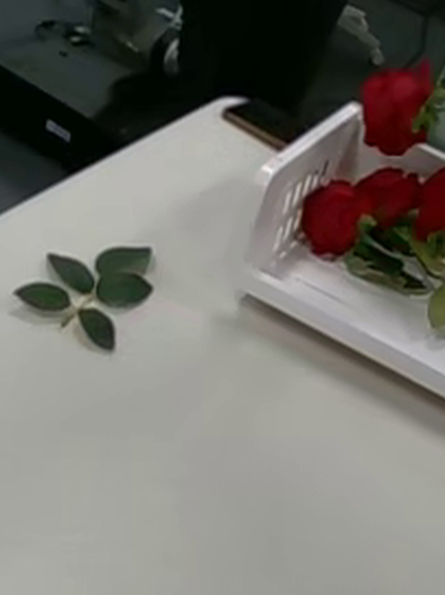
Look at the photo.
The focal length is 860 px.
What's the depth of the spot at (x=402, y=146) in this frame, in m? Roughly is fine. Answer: Approximately 0.87 meters.
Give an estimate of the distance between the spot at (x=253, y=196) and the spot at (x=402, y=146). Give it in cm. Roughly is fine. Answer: Approximately 21 centimeters.
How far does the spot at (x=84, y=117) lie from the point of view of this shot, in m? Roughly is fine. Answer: Approximately 2.27 meters.
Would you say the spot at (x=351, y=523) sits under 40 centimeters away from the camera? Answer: Nope.
